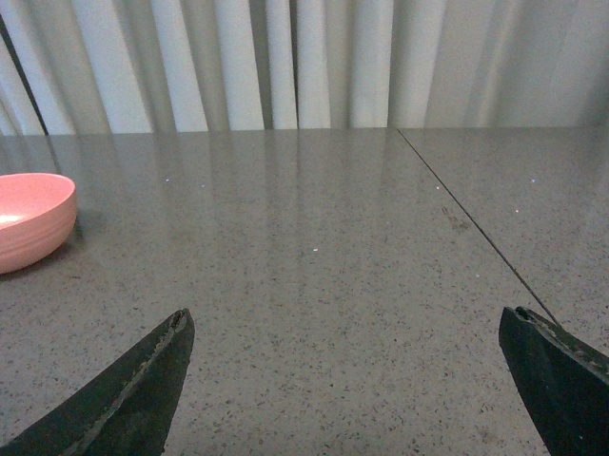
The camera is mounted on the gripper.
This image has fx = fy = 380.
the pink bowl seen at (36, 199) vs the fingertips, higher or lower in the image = higher
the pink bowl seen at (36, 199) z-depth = 38 cm
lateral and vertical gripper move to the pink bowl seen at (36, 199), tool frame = 28 cm left / 9 cm down
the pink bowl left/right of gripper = left
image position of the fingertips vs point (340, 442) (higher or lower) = higher
